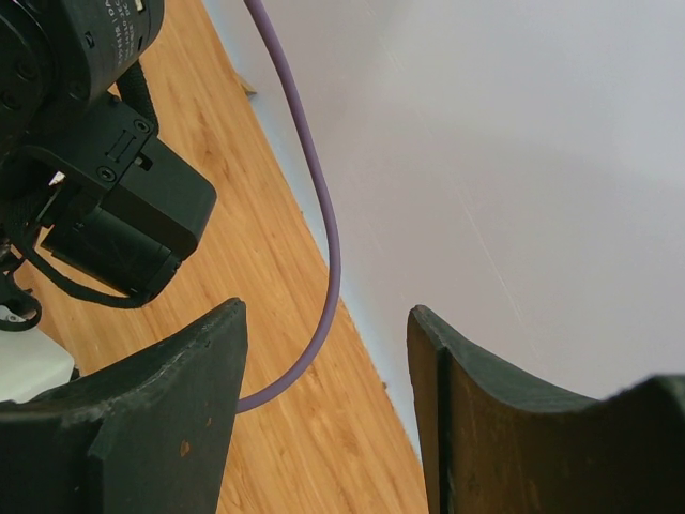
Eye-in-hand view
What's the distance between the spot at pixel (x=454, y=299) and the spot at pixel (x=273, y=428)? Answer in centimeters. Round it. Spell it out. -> thirty-three centimetres
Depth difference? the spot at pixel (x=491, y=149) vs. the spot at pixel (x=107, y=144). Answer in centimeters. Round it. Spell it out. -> forty-four centimetres
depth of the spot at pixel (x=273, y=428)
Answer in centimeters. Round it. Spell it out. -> fifty-two centimetres
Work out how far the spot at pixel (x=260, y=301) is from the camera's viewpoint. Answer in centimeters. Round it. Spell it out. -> fifty-nine centimetres
